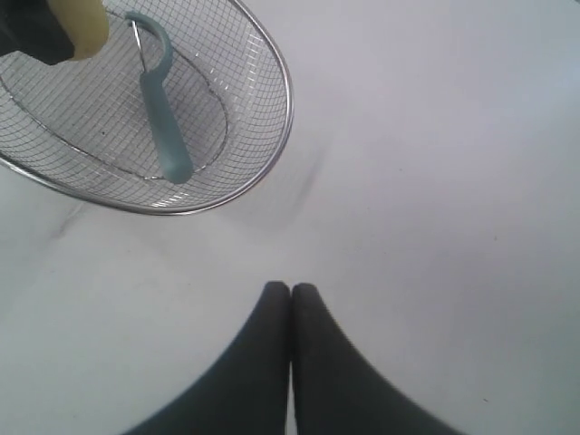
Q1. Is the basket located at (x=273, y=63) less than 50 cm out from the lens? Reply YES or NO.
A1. YES

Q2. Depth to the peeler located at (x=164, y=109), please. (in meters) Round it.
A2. The estimated depth of the peeler located at (x=164, y=109) from the camera is 0.38 m.

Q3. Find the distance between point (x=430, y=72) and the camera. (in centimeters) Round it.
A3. In this image, the depth of point (x=430, y=72) is roughly 48 cm.

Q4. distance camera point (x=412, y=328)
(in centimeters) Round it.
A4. Seen from the camera, point (x=412, y=328) lies at a depth of 39 cm.

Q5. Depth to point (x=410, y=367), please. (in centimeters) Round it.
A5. Point (x=410, y=367) appears at a camera distance of 38 cm.

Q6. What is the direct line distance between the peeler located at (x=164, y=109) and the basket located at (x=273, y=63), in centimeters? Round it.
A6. The straight-line distance between the peeler located at (x=164, y=109) and the basket located at (x=273, y=63) is 10 cm.

